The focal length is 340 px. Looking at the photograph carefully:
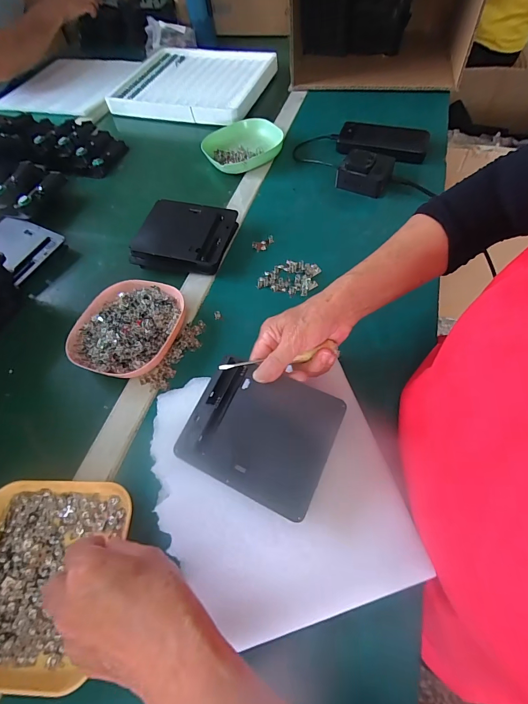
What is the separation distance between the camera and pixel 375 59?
76.9 centimetres

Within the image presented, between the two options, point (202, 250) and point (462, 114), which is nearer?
point (202, 250)

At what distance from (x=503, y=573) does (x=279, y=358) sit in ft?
0.716

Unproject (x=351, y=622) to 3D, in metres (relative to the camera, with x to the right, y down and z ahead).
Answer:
(0.068, 0.208, 0.282)

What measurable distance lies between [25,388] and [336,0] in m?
0.952

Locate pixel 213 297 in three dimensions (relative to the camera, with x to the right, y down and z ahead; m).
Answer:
(-0.069, -0.077, 0.467)

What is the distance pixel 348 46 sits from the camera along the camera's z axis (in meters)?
0.797

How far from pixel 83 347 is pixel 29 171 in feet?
1.299

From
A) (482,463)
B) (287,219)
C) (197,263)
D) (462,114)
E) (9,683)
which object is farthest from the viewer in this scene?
(462,114)

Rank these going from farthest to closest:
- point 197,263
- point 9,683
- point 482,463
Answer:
point 197,263 → point 9,683 → point 482,463

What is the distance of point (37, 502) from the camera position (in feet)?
1.142

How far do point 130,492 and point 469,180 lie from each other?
465 mm

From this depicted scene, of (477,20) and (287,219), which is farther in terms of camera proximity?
(477,20)

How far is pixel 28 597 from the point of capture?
31.3cm

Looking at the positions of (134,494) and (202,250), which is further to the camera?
(202,250)

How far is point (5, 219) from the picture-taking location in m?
0.550

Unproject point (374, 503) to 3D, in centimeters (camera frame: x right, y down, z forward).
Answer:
(10.1, 13.7, 32.6)

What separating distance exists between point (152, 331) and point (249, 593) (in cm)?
28.6

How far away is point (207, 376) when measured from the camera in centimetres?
39.7

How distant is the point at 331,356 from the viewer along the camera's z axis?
346mm

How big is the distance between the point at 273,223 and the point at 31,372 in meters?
0.395

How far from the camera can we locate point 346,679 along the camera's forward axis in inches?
10.12

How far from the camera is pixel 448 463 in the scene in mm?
266
